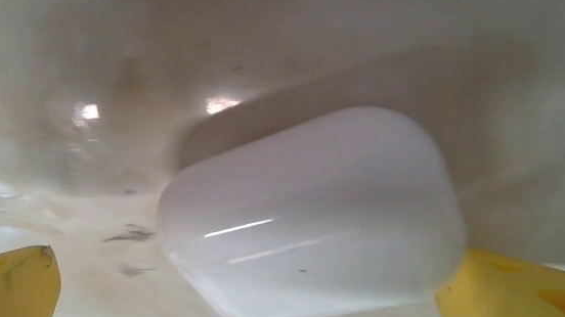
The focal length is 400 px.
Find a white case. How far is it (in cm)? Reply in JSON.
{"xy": [310, 212], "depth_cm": 7.8}
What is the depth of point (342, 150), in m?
0.078
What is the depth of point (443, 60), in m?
0.074
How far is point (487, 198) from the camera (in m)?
0.088
